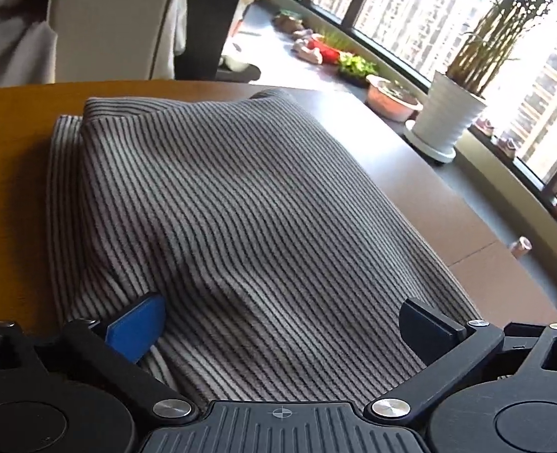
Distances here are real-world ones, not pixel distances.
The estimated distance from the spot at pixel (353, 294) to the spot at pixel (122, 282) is 9.9cm.
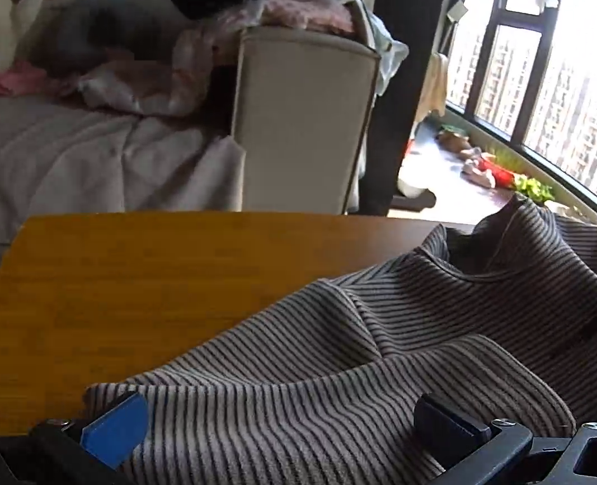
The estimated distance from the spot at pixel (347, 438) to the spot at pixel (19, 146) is 76.2cm.
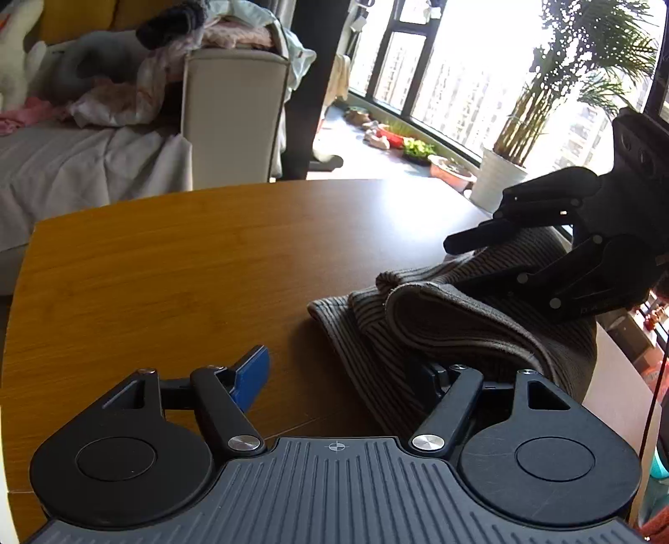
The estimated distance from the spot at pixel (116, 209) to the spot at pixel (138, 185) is 42.2cm.
